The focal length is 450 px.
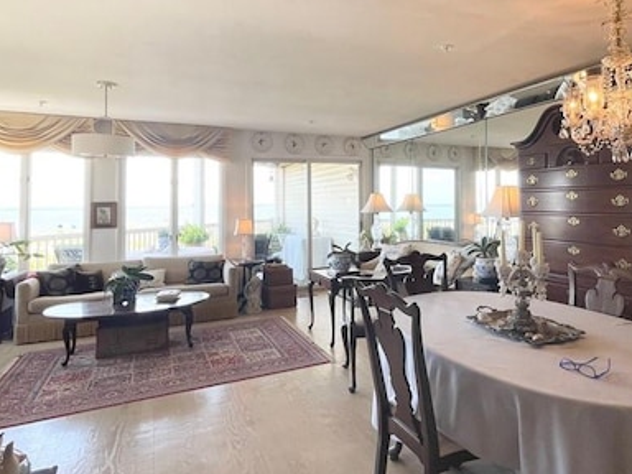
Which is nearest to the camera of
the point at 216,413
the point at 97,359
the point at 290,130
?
the point at 216,413

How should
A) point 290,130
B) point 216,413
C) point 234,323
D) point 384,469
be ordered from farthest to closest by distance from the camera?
point 290,130 → point 234,323 → point 216,413 → point 384,469

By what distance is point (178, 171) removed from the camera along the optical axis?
22.8 ft

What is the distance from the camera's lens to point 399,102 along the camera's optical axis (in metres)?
4.82

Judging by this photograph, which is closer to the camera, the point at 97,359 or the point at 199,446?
the point at 199,446

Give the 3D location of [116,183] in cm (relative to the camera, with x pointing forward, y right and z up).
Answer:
(663, -264, 78)

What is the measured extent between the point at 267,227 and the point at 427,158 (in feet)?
9.60

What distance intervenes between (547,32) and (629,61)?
75cm

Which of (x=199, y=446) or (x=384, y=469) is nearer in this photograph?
(x=384, y=469)

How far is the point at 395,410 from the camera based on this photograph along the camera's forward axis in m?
2.08

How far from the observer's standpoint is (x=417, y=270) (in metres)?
3.25

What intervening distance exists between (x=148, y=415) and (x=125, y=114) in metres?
3.89

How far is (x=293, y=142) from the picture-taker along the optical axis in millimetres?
7323

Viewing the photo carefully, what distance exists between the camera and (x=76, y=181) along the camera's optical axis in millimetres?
6556

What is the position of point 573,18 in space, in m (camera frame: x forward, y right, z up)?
(2.33, 1.53, 1.30)

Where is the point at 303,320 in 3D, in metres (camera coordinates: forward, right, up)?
(5.70, -0.09, -0.97)

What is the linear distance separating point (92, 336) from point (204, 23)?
3.95m

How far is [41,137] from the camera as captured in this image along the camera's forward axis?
6036 millimetres

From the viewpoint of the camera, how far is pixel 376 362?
2.09 meters

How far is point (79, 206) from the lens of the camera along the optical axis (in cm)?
660

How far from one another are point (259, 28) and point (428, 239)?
13.0ft

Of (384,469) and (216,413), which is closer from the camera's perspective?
(384,469)

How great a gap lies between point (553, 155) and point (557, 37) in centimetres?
95
